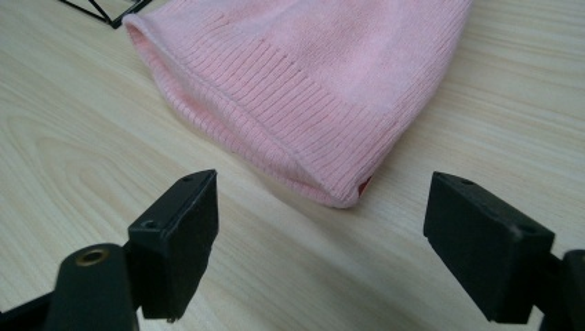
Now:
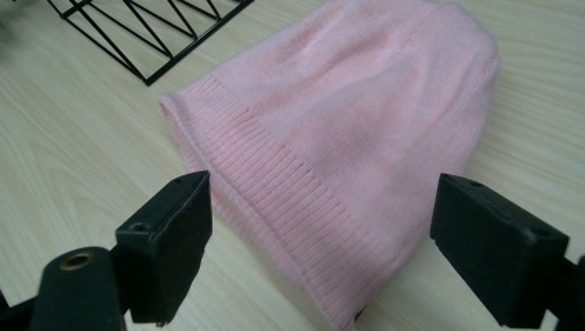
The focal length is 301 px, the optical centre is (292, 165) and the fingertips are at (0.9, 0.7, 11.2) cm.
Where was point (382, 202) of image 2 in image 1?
[375, 80]
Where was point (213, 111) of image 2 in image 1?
[185, 22]
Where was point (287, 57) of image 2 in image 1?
out of view
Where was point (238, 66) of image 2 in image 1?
out of view
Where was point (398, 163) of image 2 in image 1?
[387, 46]
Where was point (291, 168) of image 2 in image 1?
[274, 62]
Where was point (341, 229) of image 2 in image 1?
[334, 114]
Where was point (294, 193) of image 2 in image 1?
[279, 87]
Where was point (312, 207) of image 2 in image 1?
[300, 99]
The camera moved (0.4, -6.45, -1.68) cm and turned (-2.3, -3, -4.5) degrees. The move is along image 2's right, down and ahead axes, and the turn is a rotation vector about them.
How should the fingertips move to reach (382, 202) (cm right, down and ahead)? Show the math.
Match in image 1: (375, 80)
Lens distortion: small
With the camera's turn undone = (375, 80) rotated by (2.3, 3, 4.5) degrees = (400, 73)
Parallax in y = 73 − 202 = -129 px
Pixels from centre = 73 − 165 = -92 px
Depth = (focal length × move down − pixels from centre × move ahead) / parallax = (301 × (-6.45) − (-92) × (-1.68)) / (-129) = (-1941.45 − 154.56) / (-129) = -2096.01 / (-129) = 16.2 cm
Right of the camera = (x − centre x) × depth / focal length = (382 − 292) × 16.2 / 301 = 4.8 cm
Down from the camera = (y − centre y) × depth / focal length = (202 − 165) × 16.2 / 301 = 2.0 cm
From the fingertips = (right, down, depth) − fingertips = (4.8, 2.0, 16.2) − (0.9, 0.7, 11.2) = (3.9, 1.3, 5.0) cm
Is that point where the fingertips would close? no
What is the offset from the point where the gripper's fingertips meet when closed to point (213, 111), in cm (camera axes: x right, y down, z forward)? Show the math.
Match in image 1: (185, 22)
Lens distortion: small
With the camera's turn undone = (185, 22) rotated by (2.3, 3, 4.5) degrees = (212, 2)
Parallax in y = 2 − 111 = -109 px
Pixels from centre = 2 − 165 = -163 px
Depth = (focal length × move down − pixels from centre × move ahead) / parallax = (301 × (-6.45) − (-163) × (-1.68)) / (-109) = (-1941.45 − 273.84) / (-109) = -2215.29 / (-109) = 20.3 cm
Right of the camera = (x − centre x) × depth / focal length = (213 − 292) × 20.3 / 301 = -5.3 cm
Down from the camera = (y − centre y) × depth / focal length = (111 − 165) × 20.3 / 301 = -3.6 cm
From the fingertips = (right, down, depth) − fingertips = (-5.3, -3.6, 20.3) − (0.9, 0.7, 11.2) = (-6.2, -4.3, 9.1) cm
Is that point where the fingertips would close? no
